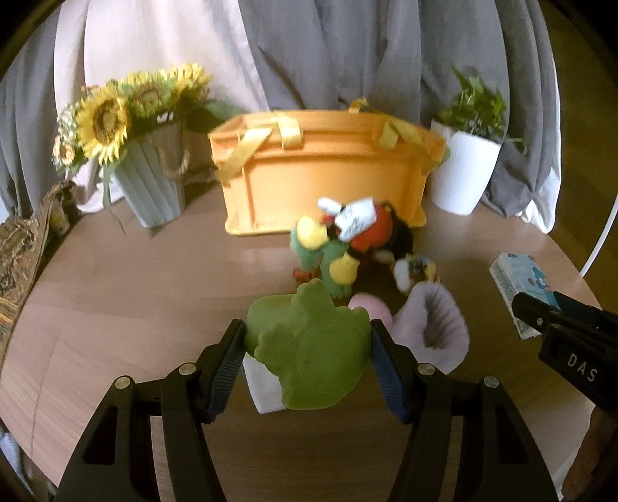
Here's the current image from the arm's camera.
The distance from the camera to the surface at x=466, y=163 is 297 millimetres.
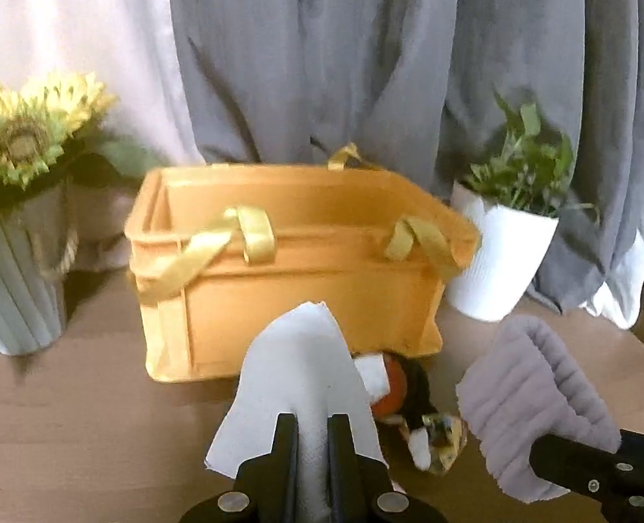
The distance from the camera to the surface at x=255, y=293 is 303 millimetres.
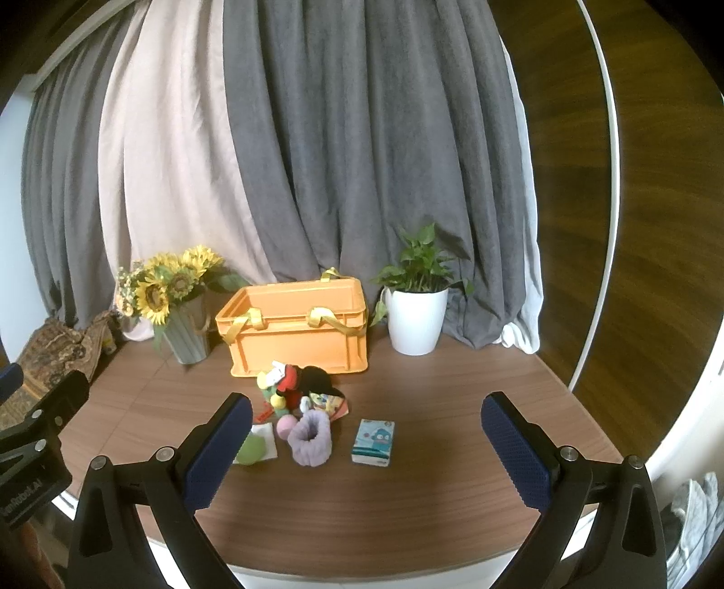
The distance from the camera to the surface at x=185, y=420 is 409 millimetres.
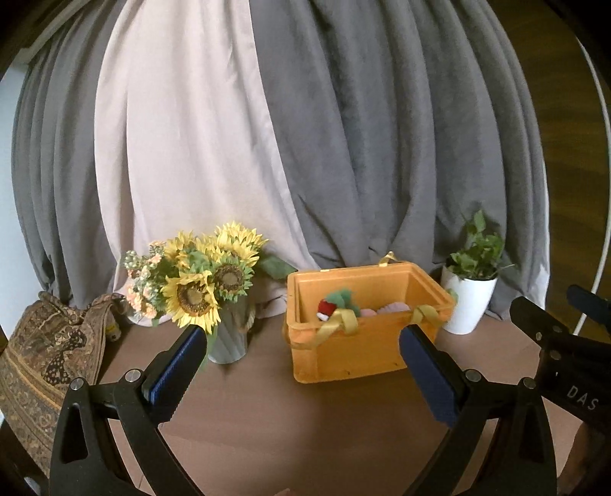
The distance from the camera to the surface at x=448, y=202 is 486 millimetres.
